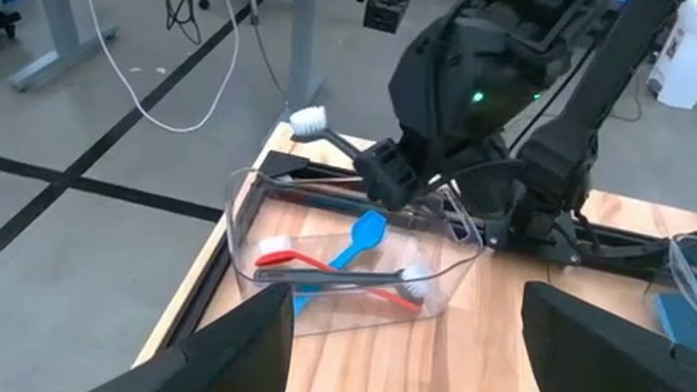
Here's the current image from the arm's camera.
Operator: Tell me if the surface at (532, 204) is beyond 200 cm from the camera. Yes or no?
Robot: no
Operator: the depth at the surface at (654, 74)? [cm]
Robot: approx. 317.4 cm
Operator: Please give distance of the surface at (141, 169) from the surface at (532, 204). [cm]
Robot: approx. 174.3 cm
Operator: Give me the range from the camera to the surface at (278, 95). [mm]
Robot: approx. 2563 mm
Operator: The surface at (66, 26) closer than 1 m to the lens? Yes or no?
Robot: no
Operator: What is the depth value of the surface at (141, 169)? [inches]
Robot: approx. 79.0 in
